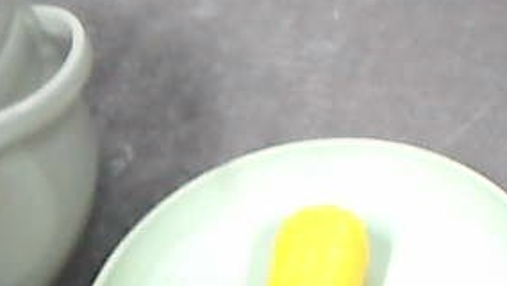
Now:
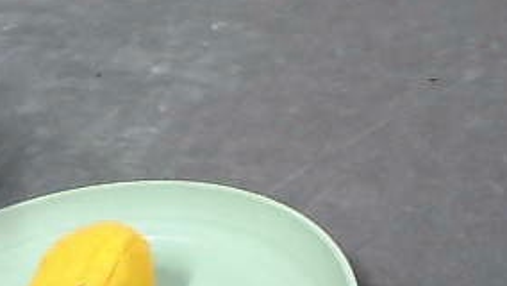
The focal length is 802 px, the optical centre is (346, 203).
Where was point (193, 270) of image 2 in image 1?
[395, 232]
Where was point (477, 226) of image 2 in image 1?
out of view
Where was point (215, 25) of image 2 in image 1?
out of view
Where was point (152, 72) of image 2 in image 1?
out of view
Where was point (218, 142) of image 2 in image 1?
[399, 64]
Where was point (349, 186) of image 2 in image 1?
out of view
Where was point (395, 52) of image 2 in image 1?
out of view
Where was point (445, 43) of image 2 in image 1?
out of view
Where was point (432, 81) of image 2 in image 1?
out of view
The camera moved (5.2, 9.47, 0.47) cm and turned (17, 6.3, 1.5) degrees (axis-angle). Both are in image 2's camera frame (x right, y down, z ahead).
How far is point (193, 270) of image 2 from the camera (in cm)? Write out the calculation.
Match in image 1: (395, 232)
Lens distortion: small
With the camera's turn undone = (395, 232) rotated by (-17, -6.3, -1.5) degrees = (310, 480)
Parallax in y = 480 - 270 = 210 px
Pixels from centre = 480 - 203 = 277 px
Depth = (focal length * move down - pixels from centre * move ahead) / parallax = (802 * 9.47 - 277 * 0.47) / 210 = (7594.94 - 130.19) / 210 = 7464.75 / 210 = 35.5 cm
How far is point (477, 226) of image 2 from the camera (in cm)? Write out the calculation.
Match in image 1: out of view, so can't triangulate
Estimated depth: about 37.9 cm
